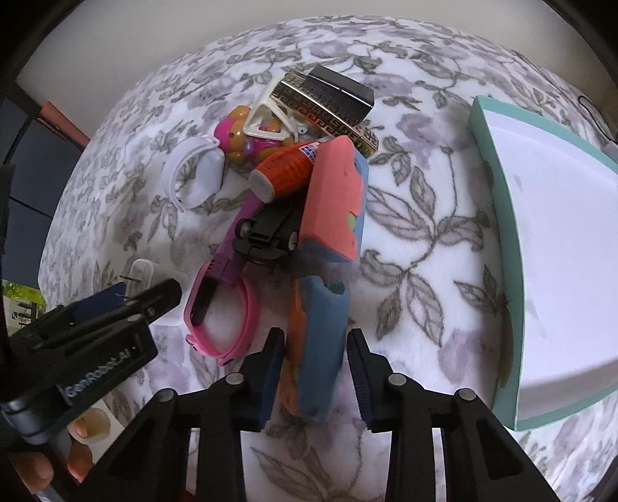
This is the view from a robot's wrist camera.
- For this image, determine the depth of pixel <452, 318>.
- 11.9 cm.
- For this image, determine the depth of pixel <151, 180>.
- 20.6 cm.
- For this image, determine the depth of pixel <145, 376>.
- 15.3 cm.
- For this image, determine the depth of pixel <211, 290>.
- 14.9 cm.
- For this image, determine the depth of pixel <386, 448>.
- 10.8 cm.
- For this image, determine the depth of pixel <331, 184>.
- 11.2 cm.
